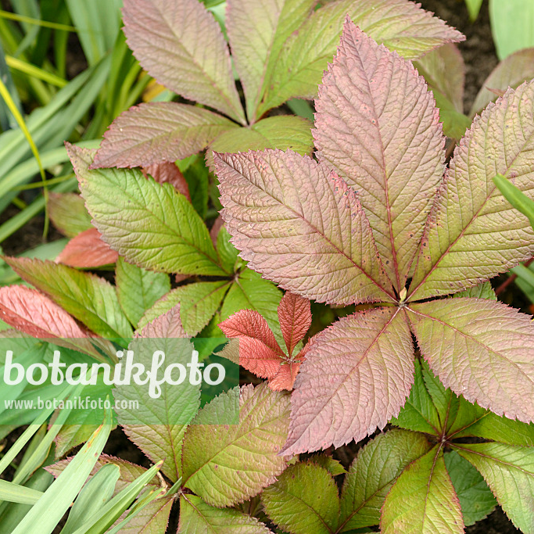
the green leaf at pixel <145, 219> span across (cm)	8.1
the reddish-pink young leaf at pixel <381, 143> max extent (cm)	22.9
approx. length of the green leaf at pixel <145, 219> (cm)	19.4
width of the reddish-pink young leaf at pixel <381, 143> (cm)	10.5
